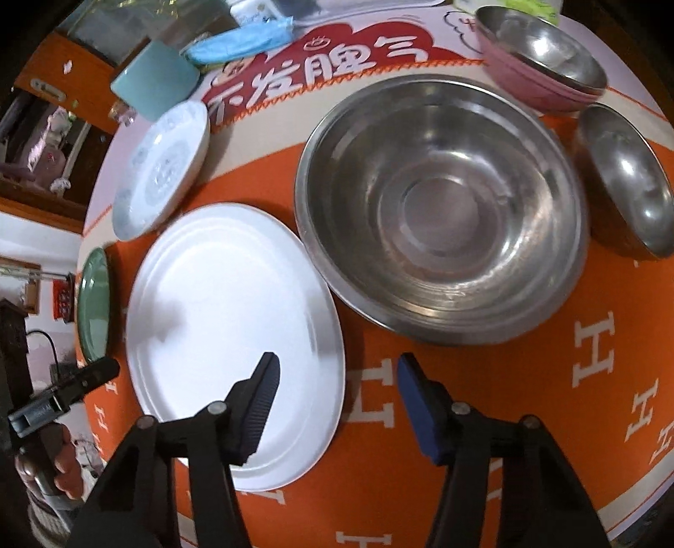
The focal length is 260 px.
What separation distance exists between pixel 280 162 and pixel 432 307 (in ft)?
0.52

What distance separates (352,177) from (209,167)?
0.537ft

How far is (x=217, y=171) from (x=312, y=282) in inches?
6.28

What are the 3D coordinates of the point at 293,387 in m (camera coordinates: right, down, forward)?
(-0.029, 0.062, 0.156)

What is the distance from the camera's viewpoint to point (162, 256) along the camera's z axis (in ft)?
0.63

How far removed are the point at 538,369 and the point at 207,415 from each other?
17.6cm

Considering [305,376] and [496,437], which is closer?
[496,437]

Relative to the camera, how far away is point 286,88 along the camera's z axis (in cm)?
20.0

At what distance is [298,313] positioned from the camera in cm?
15.3

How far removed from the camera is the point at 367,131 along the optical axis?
129 mm

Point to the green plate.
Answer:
(94,304)

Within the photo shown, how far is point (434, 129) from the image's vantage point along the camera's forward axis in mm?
128

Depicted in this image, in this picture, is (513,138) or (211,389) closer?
(513,138)

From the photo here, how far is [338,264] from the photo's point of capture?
113 mm

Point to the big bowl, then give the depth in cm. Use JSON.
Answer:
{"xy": [442, 211], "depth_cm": 14.7}

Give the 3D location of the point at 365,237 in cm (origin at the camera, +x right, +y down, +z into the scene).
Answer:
(1.5, -2.9, 14.1)

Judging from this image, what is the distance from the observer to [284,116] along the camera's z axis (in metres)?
0.19

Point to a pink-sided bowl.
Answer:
[544,55]

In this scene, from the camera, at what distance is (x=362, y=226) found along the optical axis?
0.14 m

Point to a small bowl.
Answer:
(628,181)

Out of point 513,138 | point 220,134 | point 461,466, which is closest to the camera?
point 461,466
